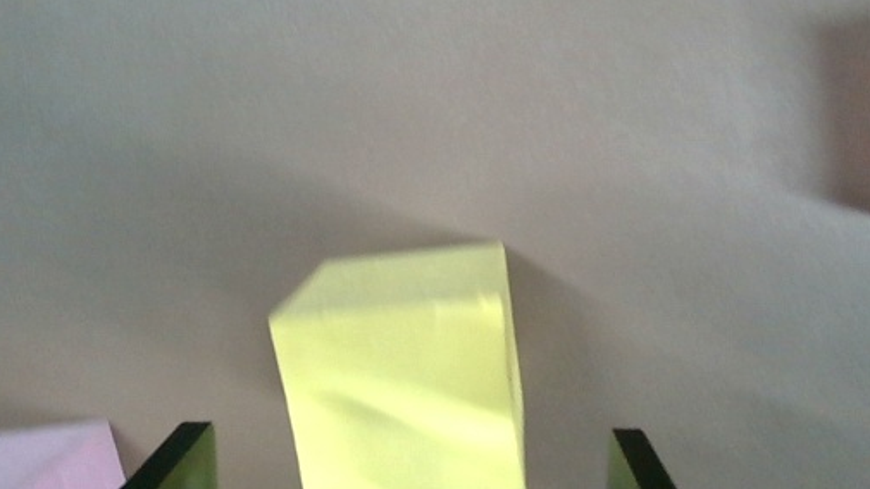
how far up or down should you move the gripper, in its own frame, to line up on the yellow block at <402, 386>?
up: 1.3 cm
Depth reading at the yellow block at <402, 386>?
18.0 cm
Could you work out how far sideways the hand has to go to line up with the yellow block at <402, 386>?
left: 0.4 cm
